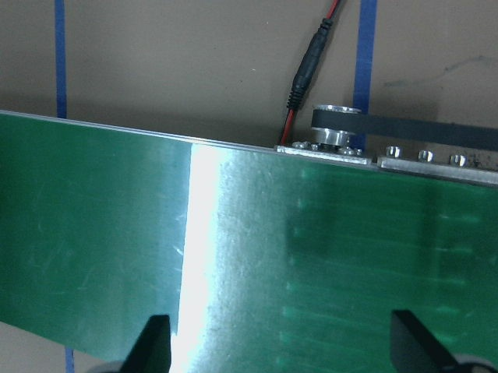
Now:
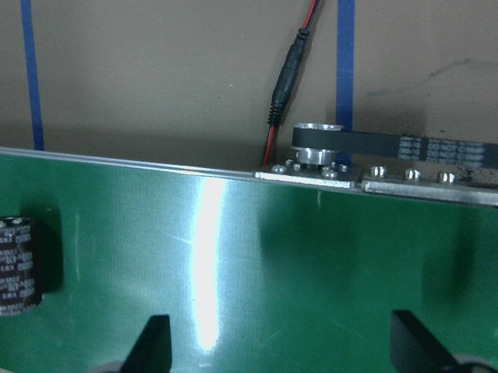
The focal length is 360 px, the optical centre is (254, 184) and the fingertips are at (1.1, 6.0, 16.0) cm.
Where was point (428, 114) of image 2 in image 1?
[441, 105]
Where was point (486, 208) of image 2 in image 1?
[494, 188]
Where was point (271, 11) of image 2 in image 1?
[297, 1]
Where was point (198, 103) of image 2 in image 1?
[220, 85]
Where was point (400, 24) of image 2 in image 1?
[419, 20]
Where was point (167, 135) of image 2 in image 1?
[188, 114]
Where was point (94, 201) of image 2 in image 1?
[116, 169]
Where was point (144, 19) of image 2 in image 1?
[173, 2]
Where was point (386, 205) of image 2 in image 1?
[400, 182]
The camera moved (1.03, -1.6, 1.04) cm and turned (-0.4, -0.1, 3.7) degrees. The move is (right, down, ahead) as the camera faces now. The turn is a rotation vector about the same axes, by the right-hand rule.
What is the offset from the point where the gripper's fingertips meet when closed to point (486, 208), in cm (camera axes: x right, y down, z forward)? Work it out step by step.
Match in image 1: (494, 188)
Lens distortion: small
Without the rotation = (494, 188) rotated by (0.4, 0.1, -3.7) degrees = (495, 170)
Disparity in y = 170 - 208 = -38 px
Pixels from centre = 170 - 184 = -14 px
Depth = (focal length * move down - pixels from centre * move ahead) / disparity = (360 * (-1.6) - (-14) * 1.04) / (-38) = (-576 - (-14.56)) / (-38) = -561.44 / (-38) = 14.8 cm
Right of the camera = (x - centre x) * depth / focal length = (486 - 254) * 14.8 / 360 = 9.5 cm
Down from the camera = (y - centre y) * depth / focal length = (208 - 184) * 14.8 / 360 = 1.0 cm
Offset = (right, down, depth) - fingertips = (9.5, 1.0, 14.8) - (1.1, 6.0, 16.0) = (8.4, -5.0, -1.2) cm
Between the fingers? no
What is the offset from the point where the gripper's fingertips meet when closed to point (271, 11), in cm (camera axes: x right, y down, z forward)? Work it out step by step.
Match in image 1: (297, 1)
Lens distortion: small
Without the rotation = (297, 1) rotated by (0.4, 0.1, -3.7) degrees = (286, -5)
Disparity in y = -5 - 11 = -16 px
Pixels from centre = -5 - 184 = -189 px
Depth = (focal length * move down - pixels from centre * move ahead) / disparity = (360 * (-1.6) - (-189) * 1.04) / (-16) = (-576 - (-196.56)) / (-16) = -379.44 / (-16) = 23.7 cm
Right of the camera = (x - centre x) * depth / focal length = (271 - 254) * 23.7 / 360 = 1.1 cm
Down from the camera = (y - centre y) * depth / focal length = (11 - 184) * 23.7 / 360 = -11.4 cm
Offset = (right, down, depth) - fingertips = (1.1, -11.4, 23.7) - (1.1, 6.0, 16.0) = (0.0, -17.4, 7.7) cm
Between the fingers? no
